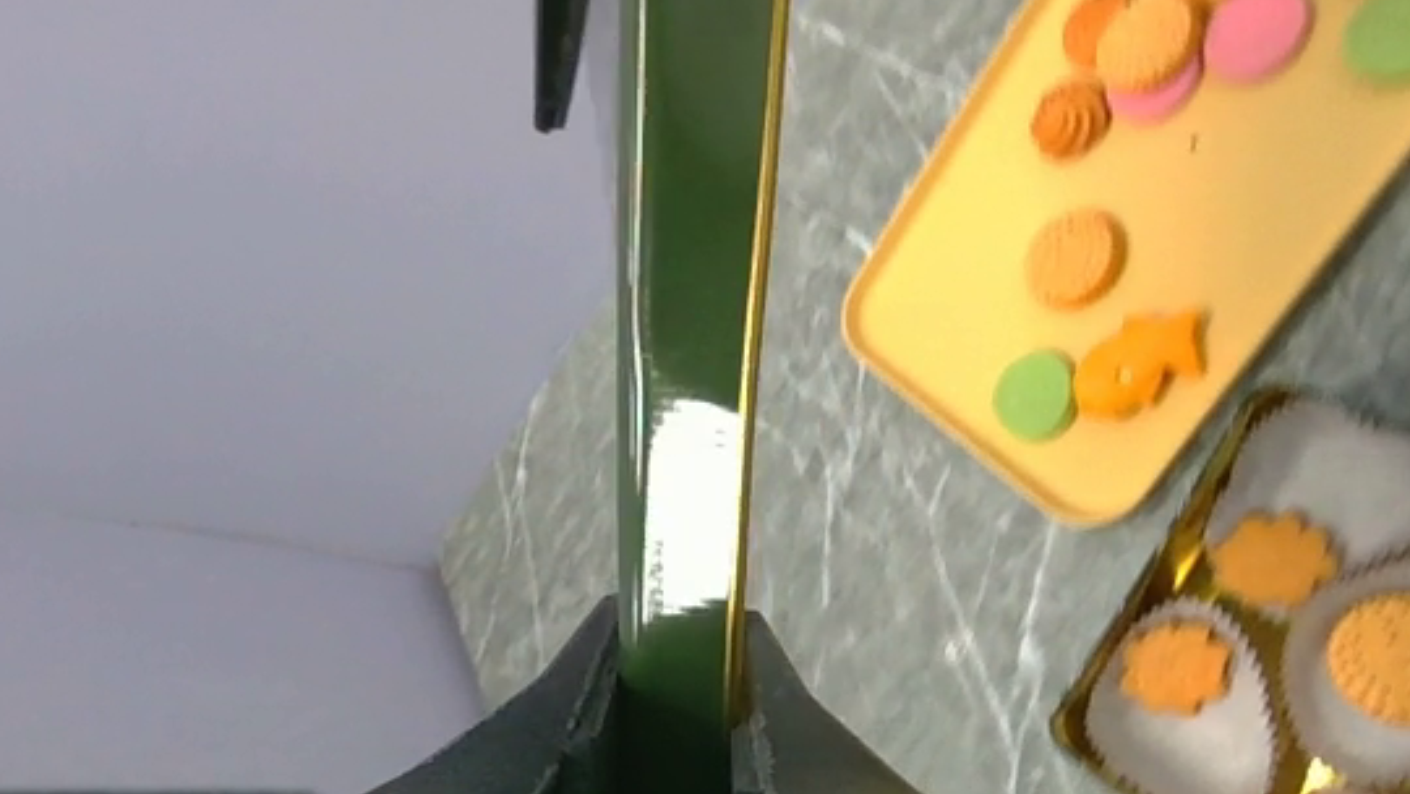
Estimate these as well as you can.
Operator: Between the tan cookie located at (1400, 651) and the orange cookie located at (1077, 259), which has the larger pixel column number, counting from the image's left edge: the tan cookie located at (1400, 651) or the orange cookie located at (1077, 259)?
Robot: the tan cookie
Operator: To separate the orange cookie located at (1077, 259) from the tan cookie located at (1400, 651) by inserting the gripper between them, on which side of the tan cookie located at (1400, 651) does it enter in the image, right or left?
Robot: left
